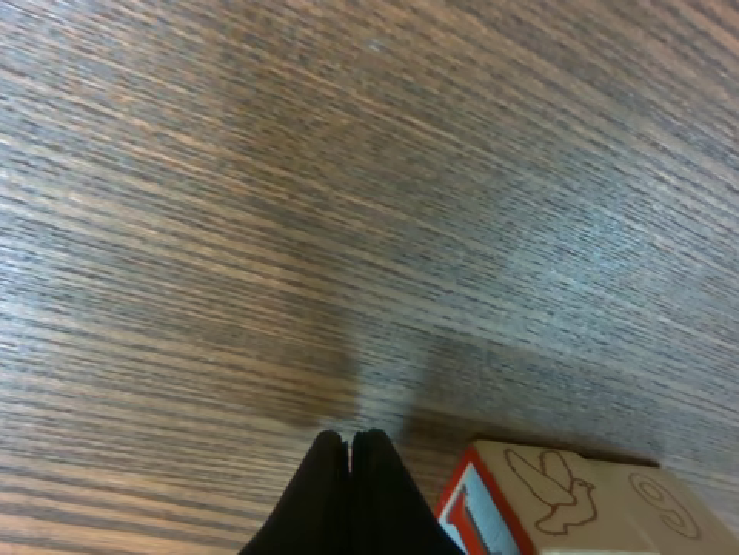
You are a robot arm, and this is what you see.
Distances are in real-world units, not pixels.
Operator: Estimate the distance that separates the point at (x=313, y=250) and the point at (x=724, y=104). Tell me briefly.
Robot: 7.8 centimetres
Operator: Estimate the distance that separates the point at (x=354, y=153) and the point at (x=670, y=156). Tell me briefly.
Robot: 5.9 centimetres
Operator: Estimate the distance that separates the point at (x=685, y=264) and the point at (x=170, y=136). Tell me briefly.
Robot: 10.2 centimetres
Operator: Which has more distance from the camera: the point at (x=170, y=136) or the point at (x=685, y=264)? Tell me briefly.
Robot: The point at (x=685, y=264) lies farther out.
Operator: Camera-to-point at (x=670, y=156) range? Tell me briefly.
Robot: That's 9.3 centimetres.
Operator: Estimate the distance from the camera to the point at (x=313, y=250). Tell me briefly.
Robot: Roughly 8.6 centimetres from the viewpoint.
